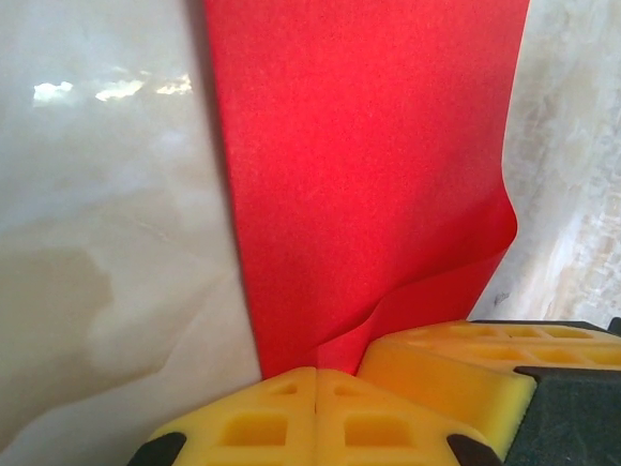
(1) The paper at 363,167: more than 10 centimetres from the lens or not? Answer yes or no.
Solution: no
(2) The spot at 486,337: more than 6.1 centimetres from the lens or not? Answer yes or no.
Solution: yes
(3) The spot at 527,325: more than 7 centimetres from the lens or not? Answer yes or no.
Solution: yes
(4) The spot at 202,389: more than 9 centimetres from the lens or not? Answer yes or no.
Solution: no
